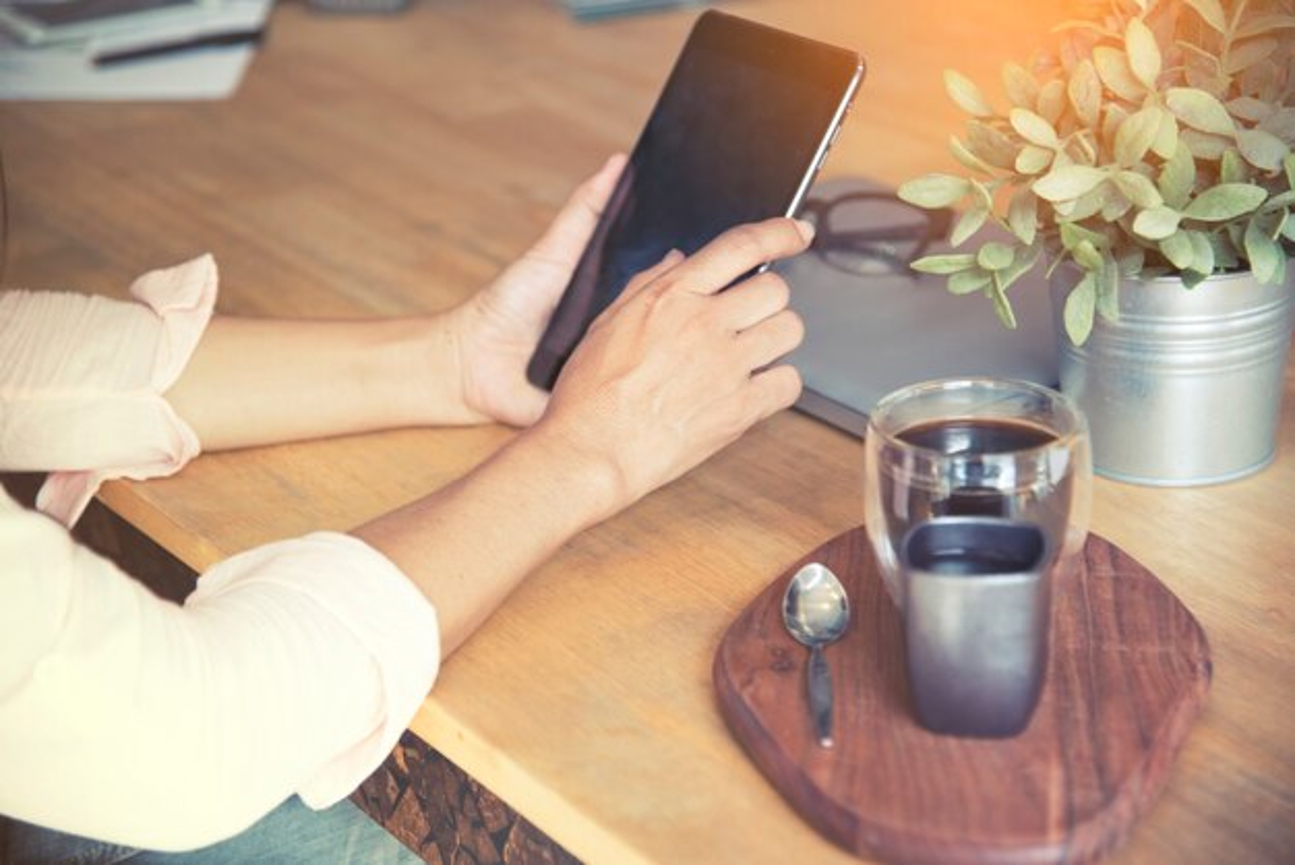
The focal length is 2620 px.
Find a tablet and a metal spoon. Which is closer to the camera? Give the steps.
Tablet: pixel (710, 162), depth ≈ 119.2 cm
Metal spoon: pixel (816, 632), depth ≈ 100.3 cm
Comparison: 100.3 < 119.2
Closer to the camera: metal spoon
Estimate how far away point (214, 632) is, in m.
0.982
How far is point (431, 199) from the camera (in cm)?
150.3
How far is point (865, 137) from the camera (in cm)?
151.7
